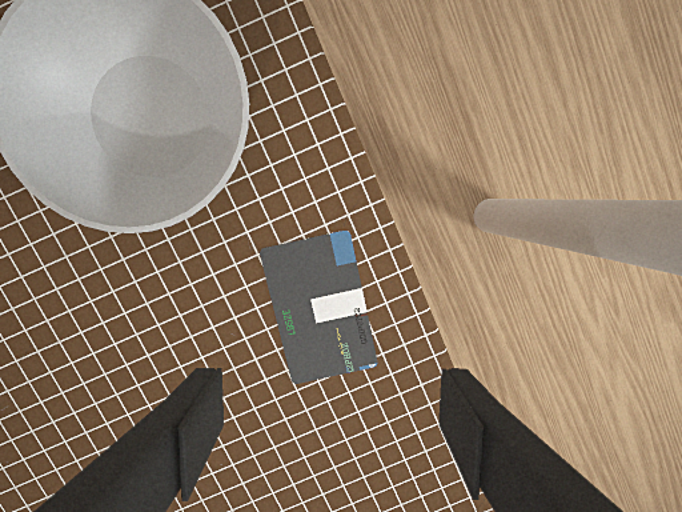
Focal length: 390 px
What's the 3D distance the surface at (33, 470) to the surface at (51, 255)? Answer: 13.7 cm
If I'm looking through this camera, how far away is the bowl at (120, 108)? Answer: 21.1 cm
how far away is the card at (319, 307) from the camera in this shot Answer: 23.4 cm
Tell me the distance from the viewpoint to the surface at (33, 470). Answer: 24.4 cm
